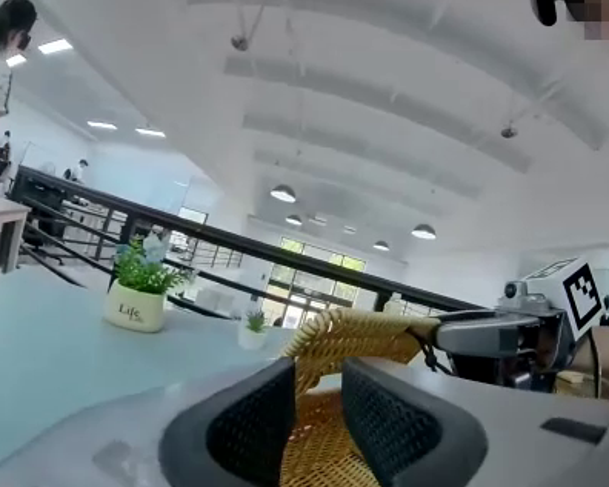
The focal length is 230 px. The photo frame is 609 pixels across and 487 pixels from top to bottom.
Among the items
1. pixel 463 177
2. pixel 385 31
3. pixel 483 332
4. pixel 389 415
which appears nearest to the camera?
pixel 389 415

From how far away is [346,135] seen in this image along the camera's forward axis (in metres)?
4.188

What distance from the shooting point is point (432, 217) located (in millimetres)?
5468

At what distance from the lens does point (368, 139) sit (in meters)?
4.046

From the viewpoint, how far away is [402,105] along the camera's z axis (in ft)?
10.027

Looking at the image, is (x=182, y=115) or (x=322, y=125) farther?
(x=322, y=125)

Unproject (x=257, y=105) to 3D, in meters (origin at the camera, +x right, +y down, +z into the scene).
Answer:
(-0.905, -2.612, 3.987)

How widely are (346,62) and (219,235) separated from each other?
3.042 meters

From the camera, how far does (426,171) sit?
4.208 m

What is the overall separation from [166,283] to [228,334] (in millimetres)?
201

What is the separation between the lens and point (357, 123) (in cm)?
377.4

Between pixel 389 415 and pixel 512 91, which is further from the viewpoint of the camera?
pixel 512 91

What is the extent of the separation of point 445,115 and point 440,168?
4.162 ft

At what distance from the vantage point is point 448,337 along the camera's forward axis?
0.169 meters

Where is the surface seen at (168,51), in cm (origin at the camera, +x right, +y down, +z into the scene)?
(-167.1, -231.3, 212.0)

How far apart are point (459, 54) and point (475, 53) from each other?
7.56 inches

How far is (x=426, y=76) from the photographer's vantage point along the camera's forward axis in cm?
240.0

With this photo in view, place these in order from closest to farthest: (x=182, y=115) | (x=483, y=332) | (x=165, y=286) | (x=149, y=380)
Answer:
(x=483, y=332) < (x=149, y=380) < (x=165, y=286) < (x=182, y=115)

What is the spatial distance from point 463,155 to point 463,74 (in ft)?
5.414

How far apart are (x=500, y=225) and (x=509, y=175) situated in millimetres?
1620

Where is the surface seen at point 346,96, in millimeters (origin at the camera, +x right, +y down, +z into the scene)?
(631, -2282, 3192)

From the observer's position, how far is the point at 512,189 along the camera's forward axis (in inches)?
137.42

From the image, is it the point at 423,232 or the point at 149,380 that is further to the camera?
the point at 423,232
